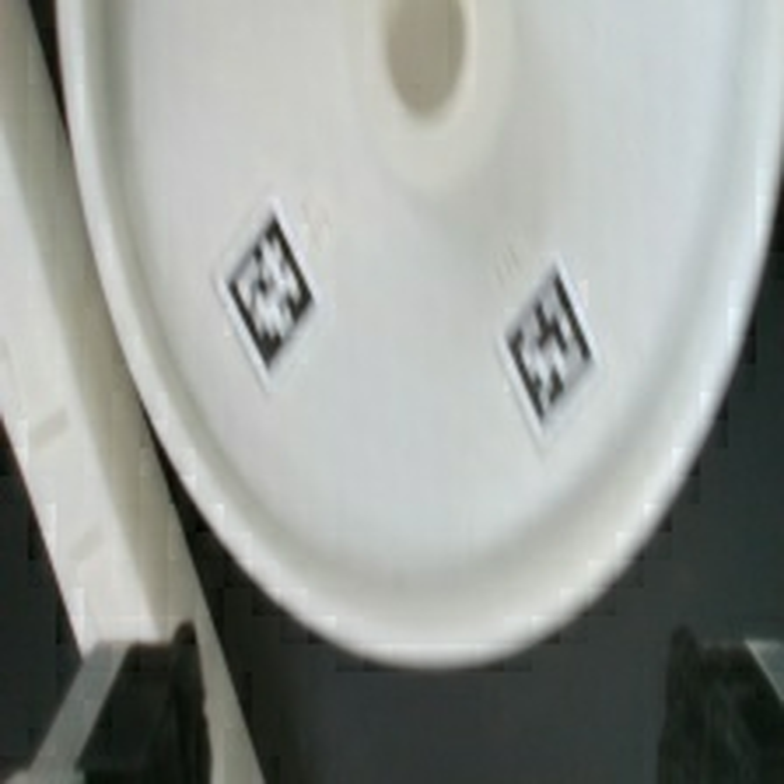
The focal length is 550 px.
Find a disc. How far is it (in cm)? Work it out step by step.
Position in the image: (435, 313)
Endpoints: (120, 332), (740, 332)
Span in the image = 740 - 120 = 620 px
Real span: about 18.6 cm
Depth = focal length * real span / span in the image = 550 * 18.6 / 620 = 16.5 cm
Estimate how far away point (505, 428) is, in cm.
17.7
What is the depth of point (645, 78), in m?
0.164
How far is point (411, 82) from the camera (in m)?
0.164
